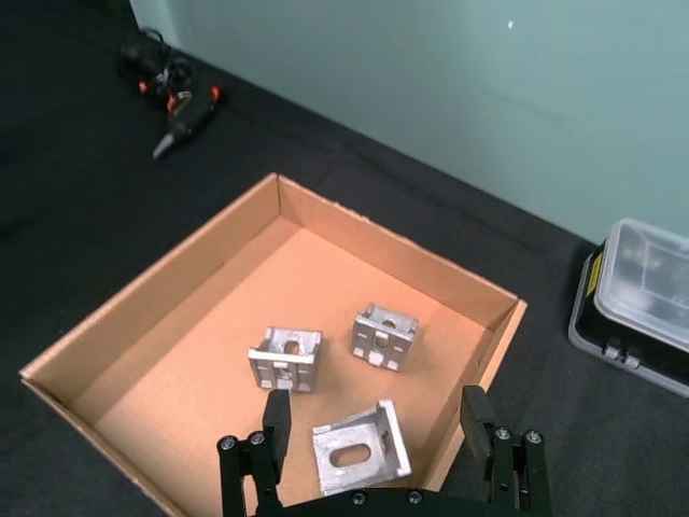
Question: Give me the range from the camera to the spot at 240,290. Reply in plain English.
Answer: Roughly 29.9 centimetres.

Question: i need the depth for the spot at 289,204
Reply in plain English.
Answer: Looks like 33.3 centimetres.

Question: The box at pixel 163,324 is less than 43 centimetres from camera, true?
Answer: yes

Question: depth of the spot at 48,63
Reply in plain English.
Answer: Estimated at 47.3 centimetres.

Question: Please report the distance between the lens and the spot at 425,228. Reply in plain English.
Answer: Approximately 35.3 centimetres.

Question: The spot at 340,248 — depth? Reply in plain English.
Answer: The depth is 33.0 centimetres.

